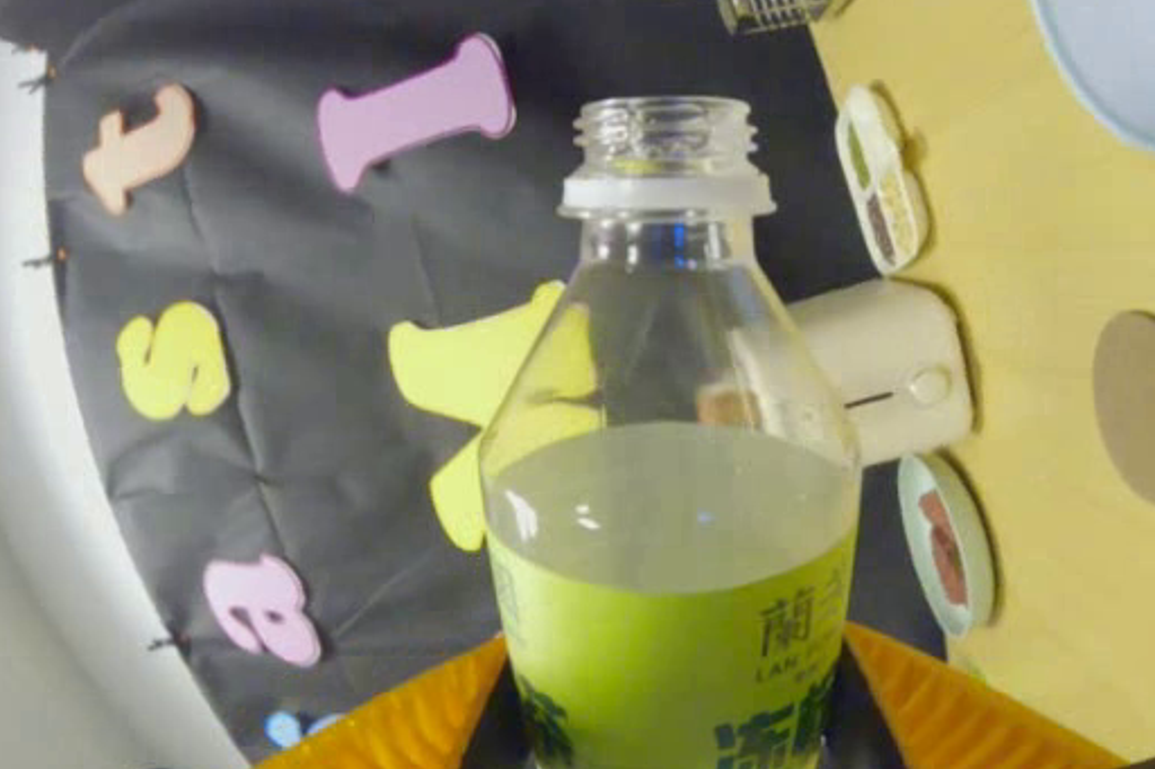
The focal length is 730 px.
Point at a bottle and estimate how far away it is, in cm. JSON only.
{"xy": [666, 445], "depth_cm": 9.4}
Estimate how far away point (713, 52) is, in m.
0.789
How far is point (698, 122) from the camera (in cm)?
9.9
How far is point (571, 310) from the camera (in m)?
0.104
